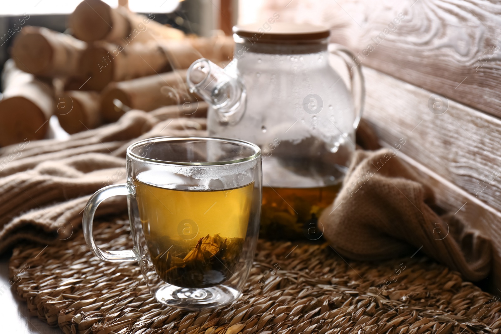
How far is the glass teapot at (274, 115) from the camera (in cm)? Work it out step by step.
Edges: (277, 23), (277, 238)
True size ≈ 28.9 cm
Apparent size = 238 - 23 = 215 px
Focal length ≈ 490 px
Depth = focal length * true size / apparent size = 490 * 28.9 / 215 = 65.9 cm
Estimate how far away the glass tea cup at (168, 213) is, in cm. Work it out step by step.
Edges: (83, 223), (259, 223)
True size ≈ 16.7 cm
Apparent size = 259 - 83 = 176 px
Depth = focal length * true size / apparent size = 490 * 16.7 / 176 = 46.5 cm
